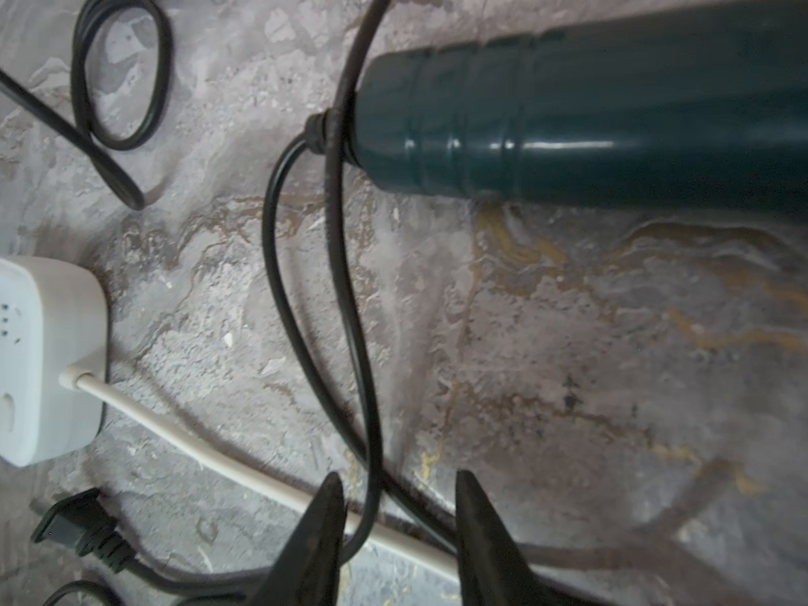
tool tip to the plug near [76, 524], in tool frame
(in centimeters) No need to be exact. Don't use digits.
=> left seventeen centimetres, then down nine centimetres, then forward five centimetres
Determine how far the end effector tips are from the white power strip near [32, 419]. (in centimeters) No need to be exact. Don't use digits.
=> twenty centimetres
